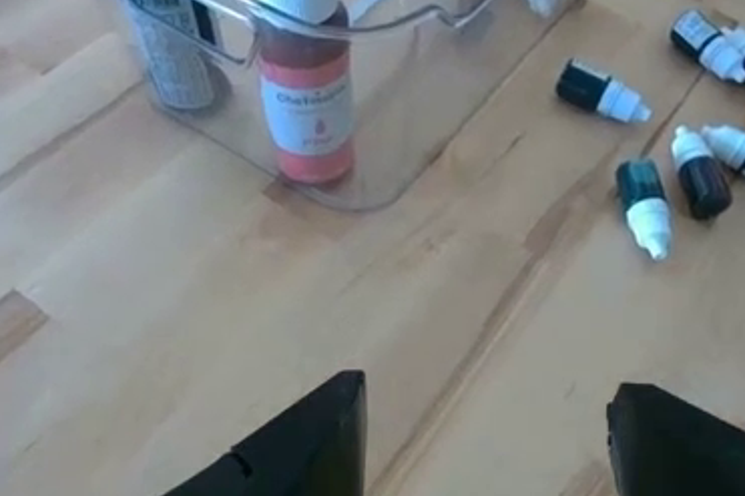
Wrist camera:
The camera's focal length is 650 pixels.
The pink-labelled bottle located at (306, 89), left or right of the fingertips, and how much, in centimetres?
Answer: Left 5.9 centimetres.
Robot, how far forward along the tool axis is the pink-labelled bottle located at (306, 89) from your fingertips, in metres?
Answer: 0.156 metres.
